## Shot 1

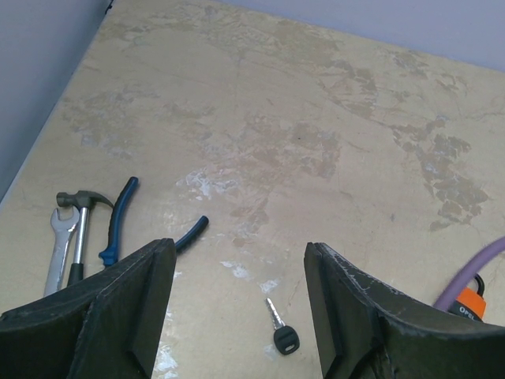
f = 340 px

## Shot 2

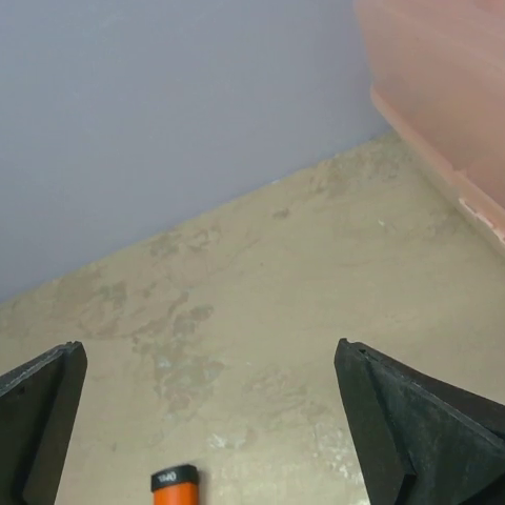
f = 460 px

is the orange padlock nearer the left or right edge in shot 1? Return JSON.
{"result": "right"}

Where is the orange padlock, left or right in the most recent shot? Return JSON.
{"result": "left"}

